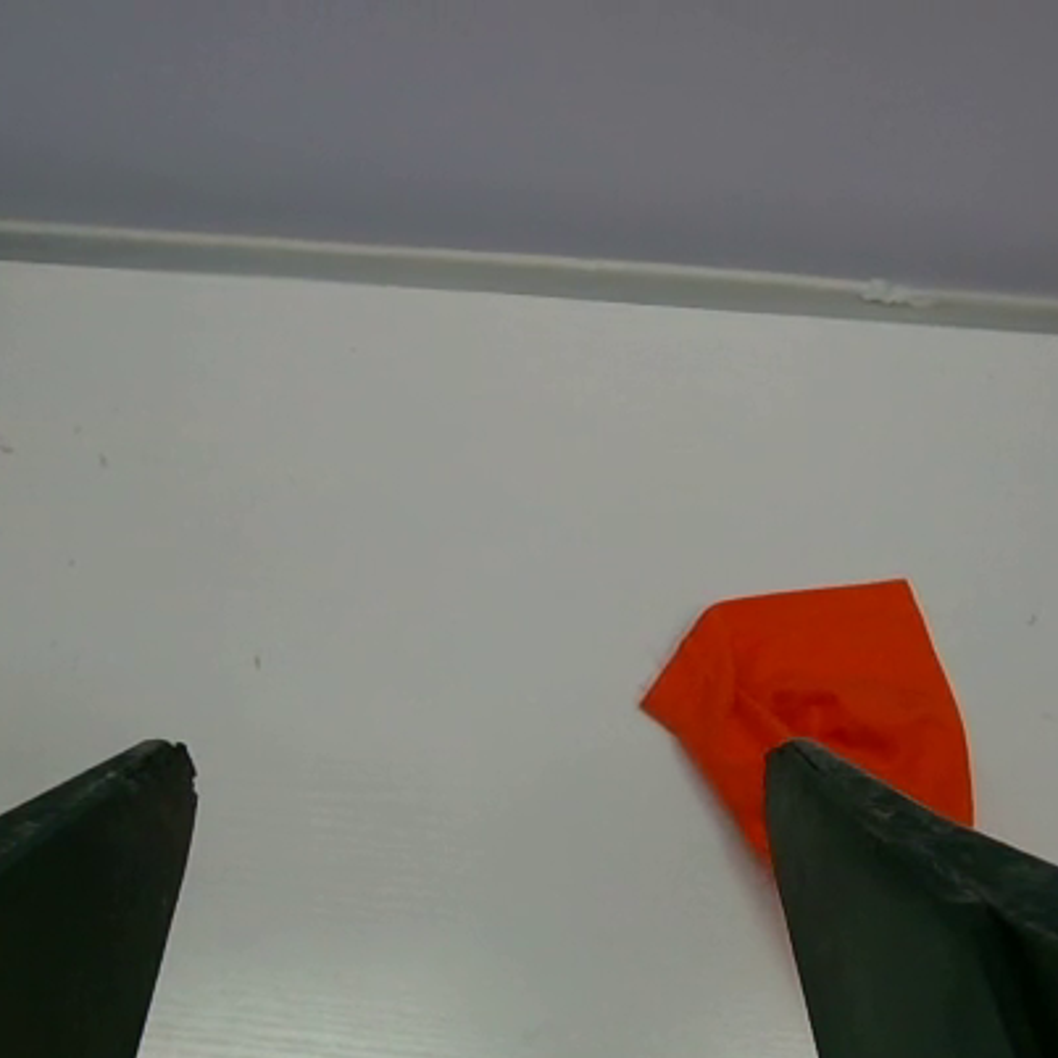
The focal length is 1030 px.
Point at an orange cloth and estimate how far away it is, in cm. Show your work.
Pixel: (832, 664)
Edges: (681, 741), (951, 693)
Size in pixels = √((951 − 681)² + (741 − 693)²) = 274 px
Physical size ≈ 12.5 cm
Depth = focal length × physical size ÷ size in pixels = 1030 × 12.5 ÷ 274 = 47.0 cm
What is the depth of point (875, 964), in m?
0.11
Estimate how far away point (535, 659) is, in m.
0.47
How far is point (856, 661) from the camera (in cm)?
46.4
